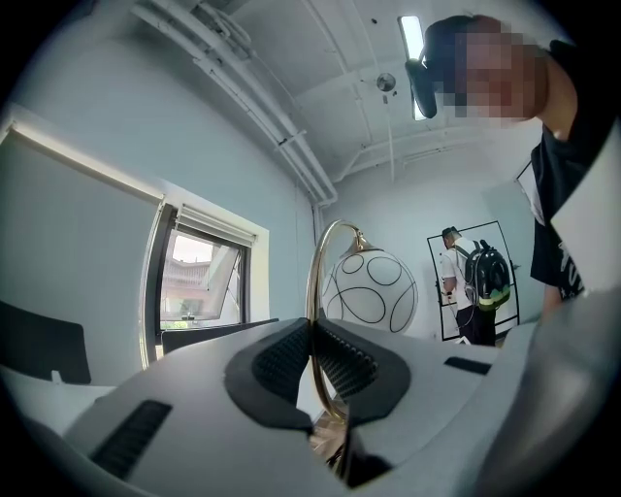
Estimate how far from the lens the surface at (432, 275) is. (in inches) 66.9 in, roughly.
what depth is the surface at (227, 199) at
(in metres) 0.934 m from the camera.
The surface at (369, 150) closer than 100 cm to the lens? No.
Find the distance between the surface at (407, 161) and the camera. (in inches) The depth is 79.8 in.
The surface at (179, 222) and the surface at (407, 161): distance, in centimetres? roughly 311.4 cm
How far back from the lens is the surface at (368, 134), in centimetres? About 192.1 cm from the camera.
